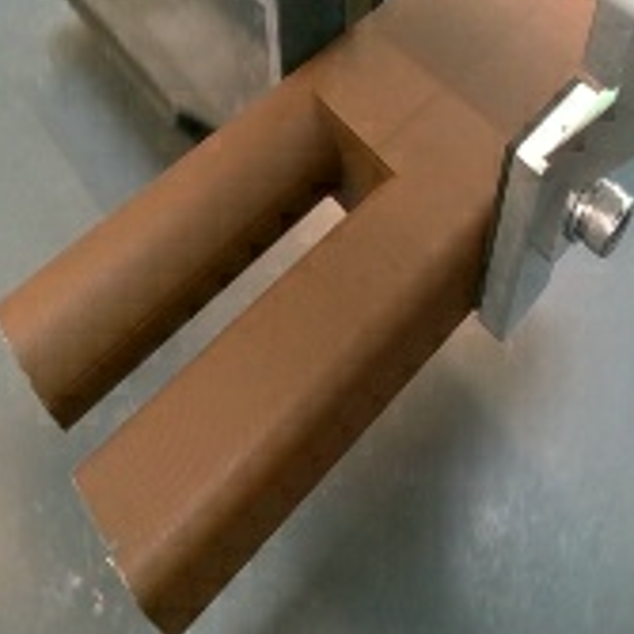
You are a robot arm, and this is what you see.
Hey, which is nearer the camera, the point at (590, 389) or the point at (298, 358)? point at (298, 358)
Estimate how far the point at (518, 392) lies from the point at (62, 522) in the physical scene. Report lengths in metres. 0.149
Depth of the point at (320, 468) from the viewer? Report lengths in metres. 0.124
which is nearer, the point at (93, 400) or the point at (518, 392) point at (93, 400)
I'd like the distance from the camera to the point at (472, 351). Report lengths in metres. 0.205
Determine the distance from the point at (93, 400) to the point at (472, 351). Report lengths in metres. 0.124
